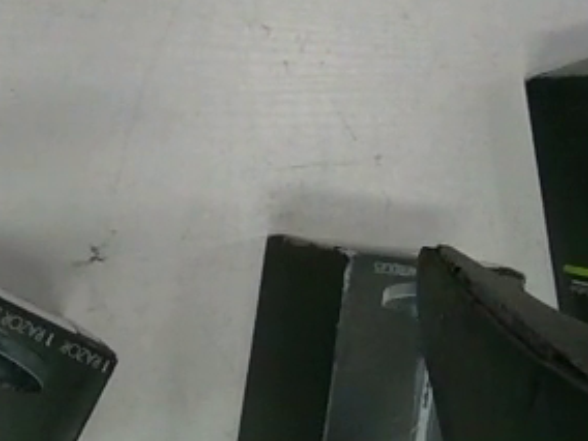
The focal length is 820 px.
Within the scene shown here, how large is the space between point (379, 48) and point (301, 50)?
0.04m

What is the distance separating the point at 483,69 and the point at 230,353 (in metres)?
0.18

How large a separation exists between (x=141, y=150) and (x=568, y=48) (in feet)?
0.82

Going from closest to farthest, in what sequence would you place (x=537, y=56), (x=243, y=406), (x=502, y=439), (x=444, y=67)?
(x=502, y=439)
(x=243, y=406)
(x=444, y=67)
(x=537, y=56)

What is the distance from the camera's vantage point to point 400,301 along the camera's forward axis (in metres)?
0.31

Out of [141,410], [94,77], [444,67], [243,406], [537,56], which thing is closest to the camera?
[94,77]

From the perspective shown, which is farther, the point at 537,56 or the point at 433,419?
the point at 537,56

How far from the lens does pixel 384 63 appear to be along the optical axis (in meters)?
0.36

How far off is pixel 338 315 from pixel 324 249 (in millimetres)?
26

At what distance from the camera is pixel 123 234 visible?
0.30 meters

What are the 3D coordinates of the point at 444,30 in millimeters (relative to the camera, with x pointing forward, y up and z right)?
(384, 90, 70)

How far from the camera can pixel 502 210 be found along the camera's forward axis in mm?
416

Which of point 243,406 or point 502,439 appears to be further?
point 243,406

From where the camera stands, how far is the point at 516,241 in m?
0.42

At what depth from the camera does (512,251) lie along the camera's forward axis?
42.3cm

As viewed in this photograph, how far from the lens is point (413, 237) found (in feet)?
1.26

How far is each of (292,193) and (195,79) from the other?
6.5 cm

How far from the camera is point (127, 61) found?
0.30m

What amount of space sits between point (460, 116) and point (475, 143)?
0.02 meters

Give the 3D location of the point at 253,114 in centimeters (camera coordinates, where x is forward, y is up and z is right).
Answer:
(32.9, 4.3, -1.7)

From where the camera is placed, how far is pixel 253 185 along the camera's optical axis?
1.090 ft

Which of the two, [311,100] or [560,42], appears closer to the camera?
[311,100]

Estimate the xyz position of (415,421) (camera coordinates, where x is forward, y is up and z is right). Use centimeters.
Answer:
(32.0, -7.6, 4.5)
